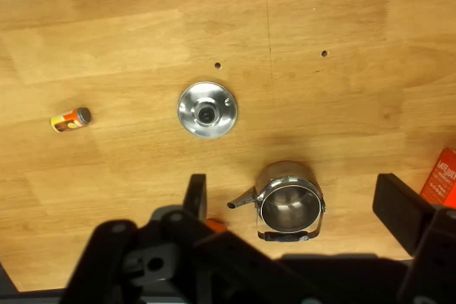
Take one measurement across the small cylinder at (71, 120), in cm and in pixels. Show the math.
Physical size: about 6.0 cm
Endpoints: (53, 127), (90, 113)
Apparent size = sqrt((90 - 53)^2 + (127 - 113)^2) = 40 px
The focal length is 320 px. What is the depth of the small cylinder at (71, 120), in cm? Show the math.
Depth = focal length * physical size / apparent size = 320 * 6.0 / 40 = 48.0 cm
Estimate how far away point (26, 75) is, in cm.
48.9
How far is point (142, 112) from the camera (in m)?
0.515
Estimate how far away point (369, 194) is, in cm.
58.6
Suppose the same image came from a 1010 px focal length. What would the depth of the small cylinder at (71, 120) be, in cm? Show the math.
Depth = focal length * physical size / apparent size = 1010 * 6.0 / 40 = 151.5 cm
